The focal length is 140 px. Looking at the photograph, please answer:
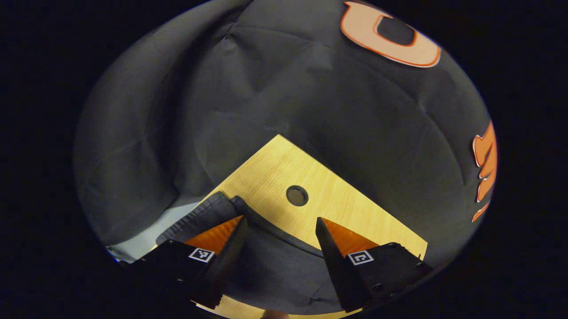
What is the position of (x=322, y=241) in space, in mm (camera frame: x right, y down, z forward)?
(39, 90, 118)

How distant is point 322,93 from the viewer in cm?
25.6

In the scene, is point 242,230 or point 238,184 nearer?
point 242,230

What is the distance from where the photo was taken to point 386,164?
0.901ft

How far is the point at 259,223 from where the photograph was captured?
0.233 m

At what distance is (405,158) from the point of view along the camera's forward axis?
23.6 centimetres

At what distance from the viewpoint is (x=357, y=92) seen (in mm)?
215

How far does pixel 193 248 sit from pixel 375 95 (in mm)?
345

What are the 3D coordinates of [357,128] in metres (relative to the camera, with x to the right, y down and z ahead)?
(0.157, -0.083, 0.266)

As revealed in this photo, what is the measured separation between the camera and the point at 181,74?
0.251 meters

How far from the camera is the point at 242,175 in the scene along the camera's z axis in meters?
0.296

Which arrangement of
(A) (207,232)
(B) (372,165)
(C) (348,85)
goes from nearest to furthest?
(A) (207,232) < (C) (348,85) < (B) (372,165)

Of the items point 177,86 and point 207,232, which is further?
point 177,86

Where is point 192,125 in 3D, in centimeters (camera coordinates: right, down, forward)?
(-34.7, -16.2, 44.1)

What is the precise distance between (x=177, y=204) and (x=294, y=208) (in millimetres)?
930

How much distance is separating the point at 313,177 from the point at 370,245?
11.61 inches

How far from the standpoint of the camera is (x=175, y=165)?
0.510 m

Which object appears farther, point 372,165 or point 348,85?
point 372,165

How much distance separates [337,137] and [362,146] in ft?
0.212

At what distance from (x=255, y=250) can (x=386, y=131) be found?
361 millimetres

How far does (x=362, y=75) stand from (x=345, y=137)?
161 millimetres

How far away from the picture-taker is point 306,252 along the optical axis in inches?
9.18

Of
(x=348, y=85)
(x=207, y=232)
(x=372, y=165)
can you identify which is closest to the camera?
(x=207, y=232)
